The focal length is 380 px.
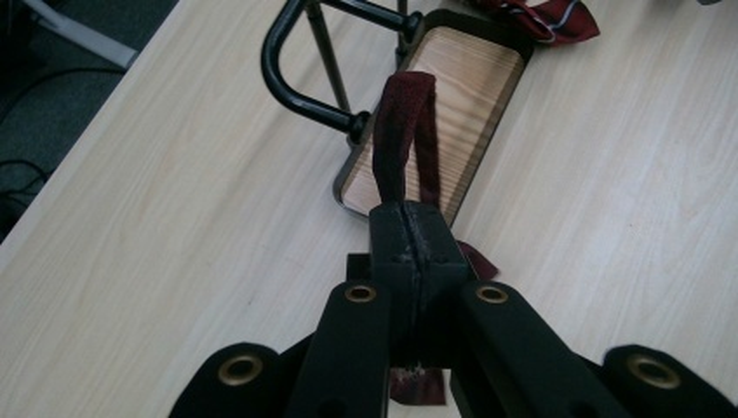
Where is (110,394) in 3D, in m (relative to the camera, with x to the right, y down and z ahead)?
(-0.219, 0.157, 0.317)

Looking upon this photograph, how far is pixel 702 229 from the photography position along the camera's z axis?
285 mm

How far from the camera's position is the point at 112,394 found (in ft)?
1.039

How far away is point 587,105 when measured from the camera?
0.324 m

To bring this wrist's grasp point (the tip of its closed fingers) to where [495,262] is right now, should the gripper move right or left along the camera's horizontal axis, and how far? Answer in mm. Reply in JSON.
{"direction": "right", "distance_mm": 91}

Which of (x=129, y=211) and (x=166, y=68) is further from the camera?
(x=166, y=68)

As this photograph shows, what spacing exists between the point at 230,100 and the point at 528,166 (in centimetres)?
28.7

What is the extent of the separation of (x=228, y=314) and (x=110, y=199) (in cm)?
17.2

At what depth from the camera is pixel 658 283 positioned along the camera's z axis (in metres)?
0.280

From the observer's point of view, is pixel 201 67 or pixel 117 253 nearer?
pixel 117 253

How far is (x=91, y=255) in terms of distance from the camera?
0.353 m

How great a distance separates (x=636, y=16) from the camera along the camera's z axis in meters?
0.338

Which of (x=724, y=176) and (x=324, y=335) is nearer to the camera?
(x=324, y=335)

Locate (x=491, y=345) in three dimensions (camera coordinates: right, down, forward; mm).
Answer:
(20, 22, 62)

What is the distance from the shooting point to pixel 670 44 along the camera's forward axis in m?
0.327

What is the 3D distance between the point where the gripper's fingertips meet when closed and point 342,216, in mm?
216

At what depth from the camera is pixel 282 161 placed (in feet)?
1.145

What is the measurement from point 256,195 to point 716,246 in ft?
1.212

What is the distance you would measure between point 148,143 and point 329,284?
0.235m

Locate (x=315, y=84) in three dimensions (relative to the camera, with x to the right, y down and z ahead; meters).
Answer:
(-0.052, -0.121, 0.366)

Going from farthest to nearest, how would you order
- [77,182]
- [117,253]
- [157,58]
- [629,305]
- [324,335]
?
[157,58] → [77,182] → [117,253] → [629,305] → [324,335]

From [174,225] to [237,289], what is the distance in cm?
8.9

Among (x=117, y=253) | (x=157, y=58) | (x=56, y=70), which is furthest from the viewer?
(x=56, y=70)

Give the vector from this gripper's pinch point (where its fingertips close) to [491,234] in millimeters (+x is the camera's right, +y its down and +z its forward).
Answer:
(90, 13, 193)

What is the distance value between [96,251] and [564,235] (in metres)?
0.416

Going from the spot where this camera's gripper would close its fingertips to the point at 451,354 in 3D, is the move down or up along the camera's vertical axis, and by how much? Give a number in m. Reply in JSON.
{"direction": "down", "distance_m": 0.024}

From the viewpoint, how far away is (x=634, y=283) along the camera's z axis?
0.927 feet
